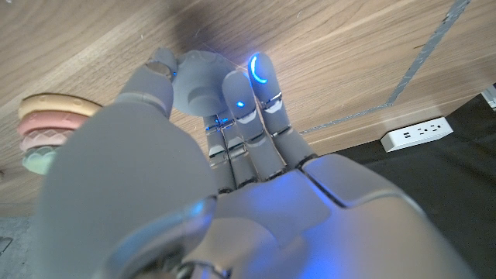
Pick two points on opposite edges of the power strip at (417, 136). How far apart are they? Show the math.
Actual span ≈ 5.4 cm
Opposite edges: (414, 125), (419, 144)
Span in the image = sqrt((419 - 414)^2 + (144 - 125)^2) = 20 px
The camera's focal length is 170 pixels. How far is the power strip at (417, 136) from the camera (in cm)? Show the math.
Depth = focal length * actual span / span in the image = 170 * 5.4 / 20 = 45.9 cm
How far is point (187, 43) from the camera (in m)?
0.172
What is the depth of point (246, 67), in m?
0.210
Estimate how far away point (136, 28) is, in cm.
15.2
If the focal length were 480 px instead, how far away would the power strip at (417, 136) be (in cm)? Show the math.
Depth = focal length * actual span / span in the image = 480 * 5.4 / 20 = 129.6 cm
